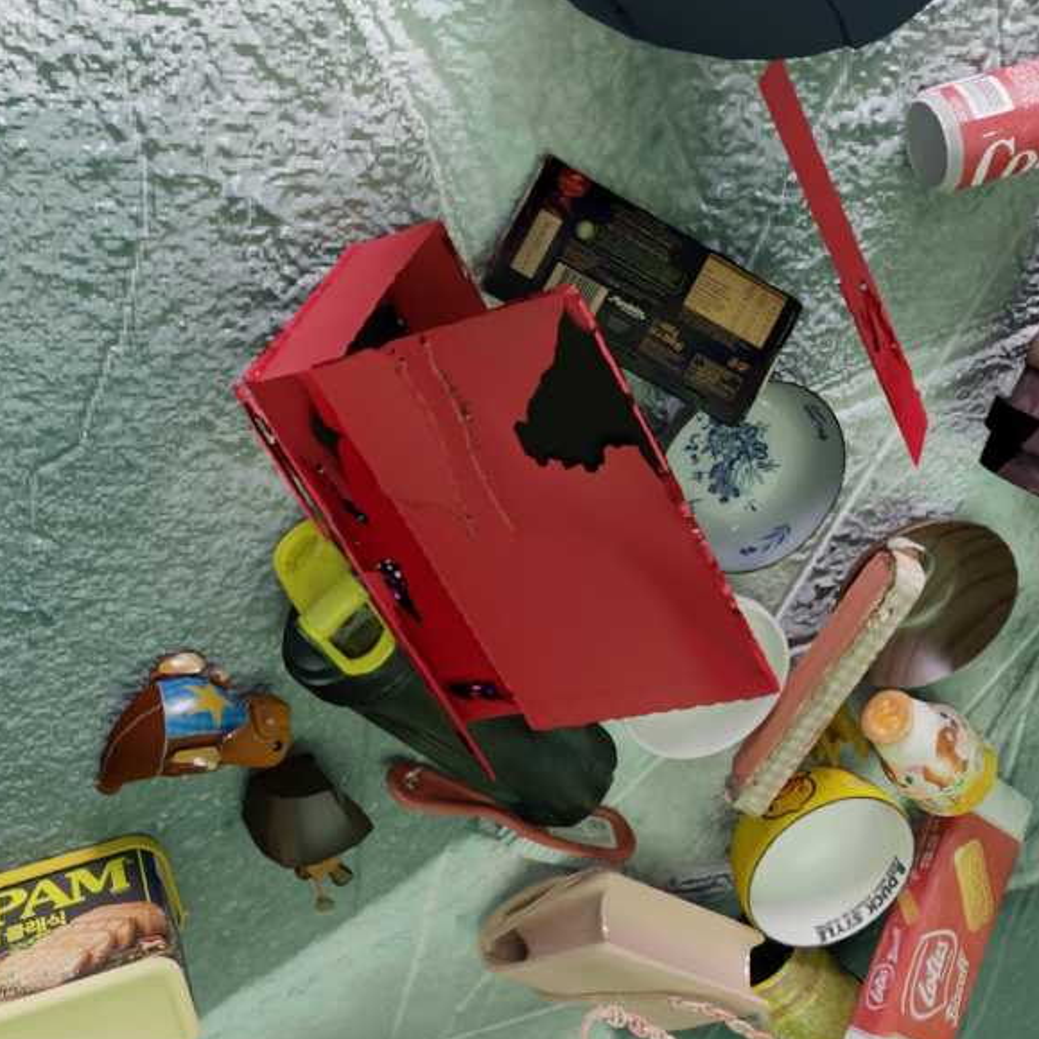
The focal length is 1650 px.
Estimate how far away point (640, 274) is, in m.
0.81
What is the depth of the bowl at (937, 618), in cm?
99.6
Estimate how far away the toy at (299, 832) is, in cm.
91.7
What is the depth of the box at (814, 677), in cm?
95.7
